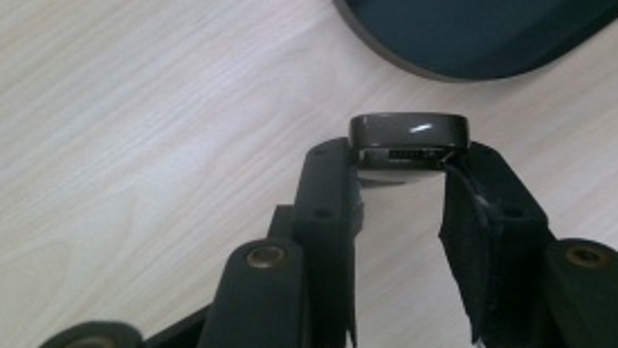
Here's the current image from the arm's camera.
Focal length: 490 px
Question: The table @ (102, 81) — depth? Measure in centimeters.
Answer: The table @ (102, 81) sits 24.9 cm from the camera.

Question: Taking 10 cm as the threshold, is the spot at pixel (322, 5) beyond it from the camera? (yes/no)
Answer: yes

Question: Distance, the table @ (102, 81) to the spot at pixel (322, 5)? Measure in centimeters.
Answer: Straight-line distance, the table @ (102, 81) to the spot at pixel (322, 5): 11.6 cm.

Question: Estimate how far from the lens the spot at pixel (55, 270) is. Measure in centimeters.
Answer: The camera is separated from the spot at pixel (55, 270) by 26.0 cm.

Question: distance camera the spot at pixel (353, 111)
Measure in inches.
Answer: The spot at pixel (353, 111) appears at a camera distance of 9.8 in.

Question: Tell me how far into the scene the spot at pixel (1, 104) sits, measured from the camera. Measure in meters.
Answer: The camera is separated from the spot at pixel (1, 104) by 0.251 m.

